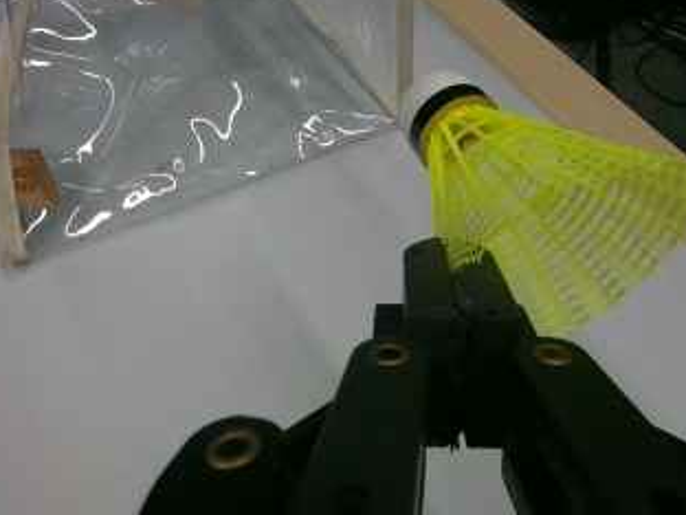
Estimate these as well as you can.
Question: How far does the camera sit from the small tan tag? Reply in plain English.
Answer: 248 mm or so.

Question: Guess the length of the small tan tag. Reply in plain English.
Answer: It measures roughly 30 mm.

